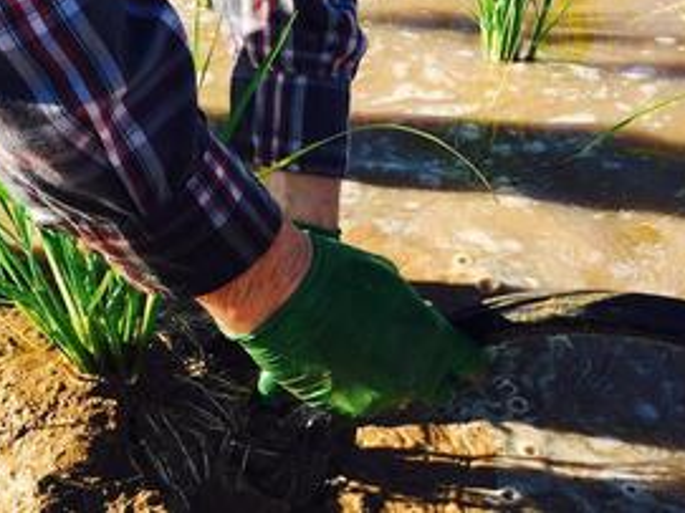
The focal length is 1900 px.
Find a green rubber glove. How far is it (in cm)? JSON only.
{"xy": [357, 339], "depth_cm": 115.5}
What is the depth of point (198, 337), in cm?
135.3
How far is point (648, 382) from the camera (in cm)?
140.3
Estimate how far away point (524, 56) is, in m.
1.83
